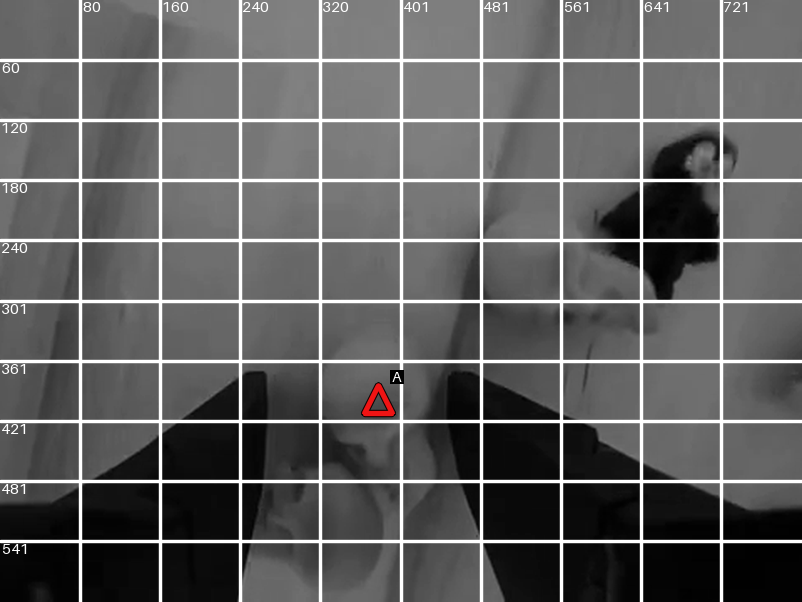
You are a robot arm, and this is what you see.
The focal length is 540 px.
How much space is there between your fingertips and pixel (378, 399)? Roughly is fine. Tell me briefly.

Roughly 1 cm.

